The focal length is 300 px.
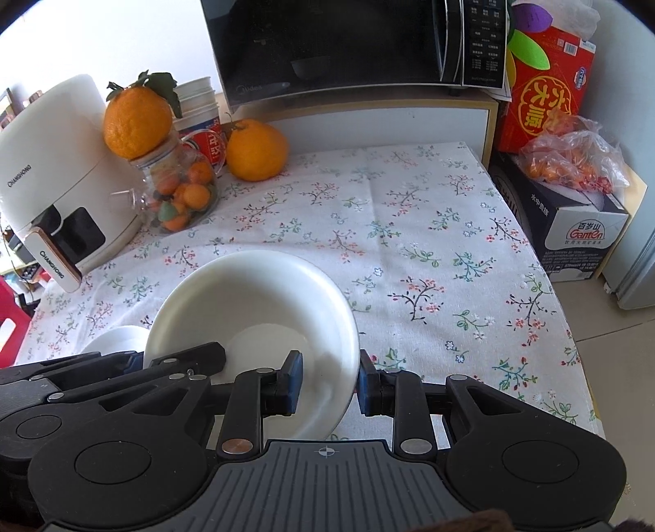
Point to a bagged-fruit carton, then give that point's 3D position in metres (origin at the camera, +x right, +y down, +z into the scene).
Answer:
[573,213], at (0.485, -0.139, 0.447)

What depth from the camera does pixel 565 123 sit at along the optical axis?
1.480ft

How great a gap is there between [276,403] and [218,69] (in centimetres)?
46.2

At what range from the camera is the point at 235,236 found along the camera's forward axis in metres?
0.374

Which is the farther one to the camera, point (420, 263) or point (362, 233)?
point (362, 233)

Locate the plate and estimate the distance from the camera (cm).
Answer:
(119, 340), 24.6 cm

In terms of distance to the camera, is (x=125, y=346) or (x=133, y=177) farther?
(x=133, y=177)

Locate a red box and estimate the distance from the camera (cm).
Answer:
(545, 94), 44.3 cm

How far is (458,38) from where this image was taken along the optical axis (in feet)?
0.991

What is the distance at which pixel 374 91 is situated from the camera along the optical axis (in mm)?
457

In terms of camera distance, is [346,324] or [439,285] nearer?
[346,324]

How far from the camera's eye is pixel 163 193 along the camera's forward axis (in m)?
0.368

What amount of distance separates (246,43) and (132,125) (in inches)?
7.79

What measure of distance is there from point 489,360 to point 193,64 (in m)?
0.821

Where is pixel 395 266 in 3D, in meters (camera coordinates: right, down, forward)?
(0.070, -0.018, 0.311)

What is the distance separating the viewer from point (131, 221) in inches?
15.76

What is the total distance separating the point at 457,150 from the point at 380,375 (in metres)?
0.466

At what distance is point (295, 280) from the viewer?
0.145m

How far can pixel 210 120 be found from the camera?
0.413 metres

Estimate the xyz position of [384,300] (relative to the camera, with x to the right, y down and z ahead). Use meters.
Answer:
(0.054, 0.016, 0.286)
